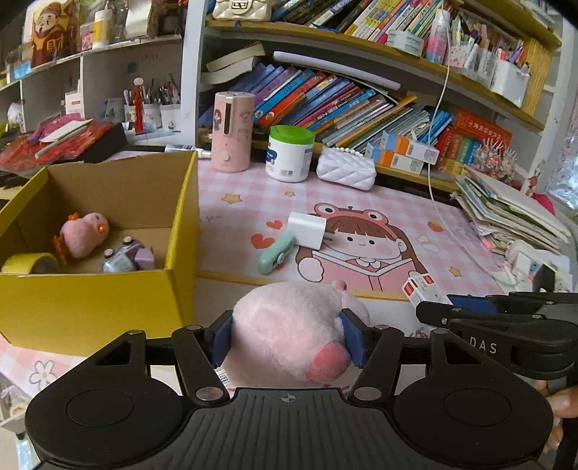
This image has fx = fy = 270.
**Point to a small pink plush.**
x=83, y=235

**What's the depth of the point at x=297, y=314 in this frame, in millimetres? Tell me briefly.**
The depth is 126 mm.

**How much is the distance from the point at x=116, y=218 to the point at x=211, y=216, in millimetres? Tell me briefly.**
I'd say 155 mm.

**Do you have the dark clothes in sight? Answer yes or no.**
no

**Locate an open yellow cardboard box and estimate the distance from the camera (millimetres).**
x=90, y=303, 154 mm

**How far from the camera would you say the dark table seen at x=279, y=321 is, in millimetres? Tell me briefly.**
I can't spot any dark table.

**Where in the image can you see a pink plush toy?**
x=289, y=329

